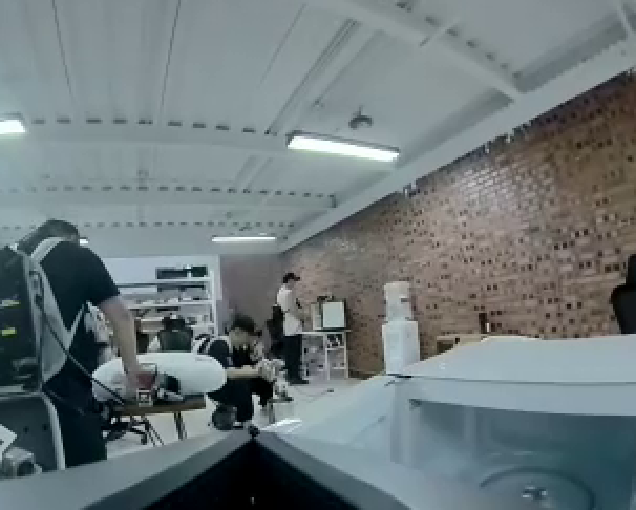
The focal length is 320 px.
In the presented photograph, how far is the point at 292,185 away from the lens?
179.73 inches

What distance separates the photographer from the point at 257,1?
1736 mm

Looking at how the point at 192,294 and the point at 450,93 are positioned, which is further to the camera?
the point at 192,294

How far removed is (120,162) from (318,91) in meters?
2.35

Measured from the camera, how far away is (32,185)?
10.033ft

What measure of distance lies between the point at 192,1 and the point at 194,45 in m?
0.38

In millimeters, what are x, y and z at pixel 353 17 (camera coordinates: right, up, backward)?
(265, 1469, -1773)

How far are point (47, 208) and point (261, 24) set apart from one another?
12.487 feet

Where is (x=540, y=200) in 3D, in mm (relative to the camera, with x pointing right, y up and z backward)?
(1967, 501, -2601)

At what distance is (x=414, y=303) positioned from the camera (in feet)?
12.61

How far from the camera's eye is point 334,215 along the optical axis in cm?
499.0

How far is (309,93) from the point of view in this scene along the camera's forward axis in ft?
8.89

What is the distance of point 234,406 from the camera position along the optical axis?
8.715ft

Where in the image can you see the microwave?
[597,433]

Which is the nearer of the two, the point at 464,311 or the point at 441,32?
the point at 441,32

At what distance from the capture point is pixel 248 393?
274.6 cm

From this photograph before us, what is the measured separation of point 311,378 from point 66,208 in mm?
4437

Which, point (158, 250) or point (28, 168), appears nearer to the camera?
point (28, 168)
